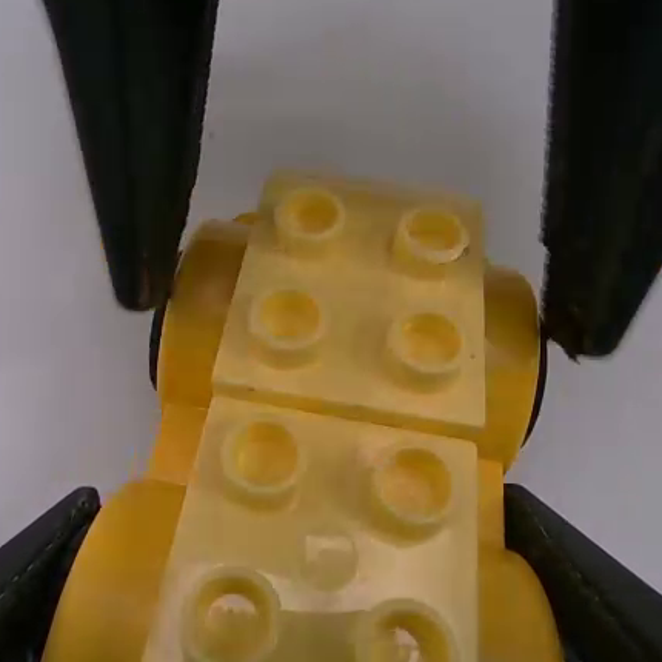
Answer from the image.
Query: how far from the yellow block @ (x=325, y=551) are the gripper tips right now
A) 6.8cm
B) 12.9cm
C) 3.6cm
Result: C
